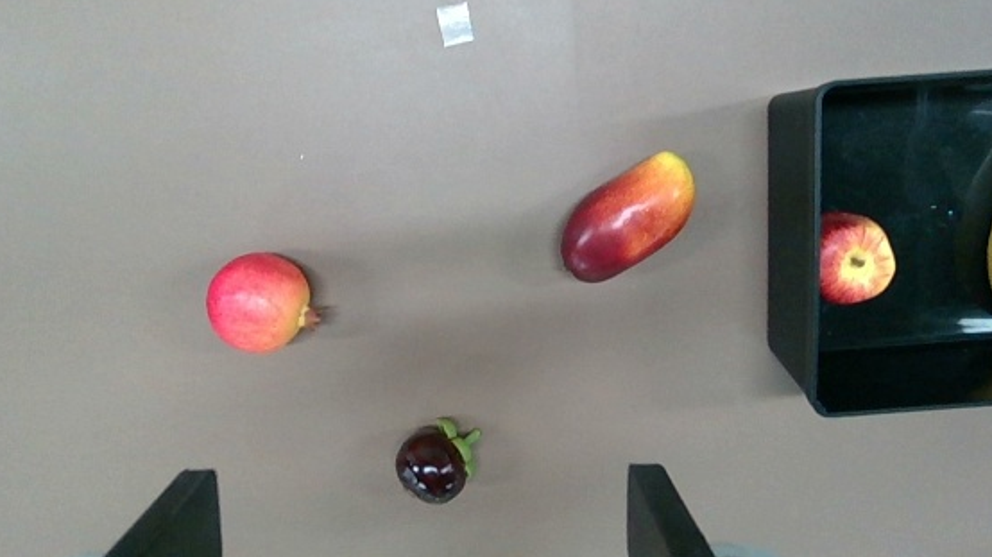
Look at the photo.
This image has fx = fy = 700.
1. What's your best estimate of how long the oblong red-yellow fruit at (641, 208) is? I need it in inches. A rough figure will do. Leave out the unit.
4
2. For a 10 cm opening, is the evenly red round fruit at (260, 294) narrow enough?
yes
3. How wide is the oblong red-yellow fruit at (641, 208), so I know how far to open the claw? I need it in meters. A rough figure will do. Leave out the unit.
0.06
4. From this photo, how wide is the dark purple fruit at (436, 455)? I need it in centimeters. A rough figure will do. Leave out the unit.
6
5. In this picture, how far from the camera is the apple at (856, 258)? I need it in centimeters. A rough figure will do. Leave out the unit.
52
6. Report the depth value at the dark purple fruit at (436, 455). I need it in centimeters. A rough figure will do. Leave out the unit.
56
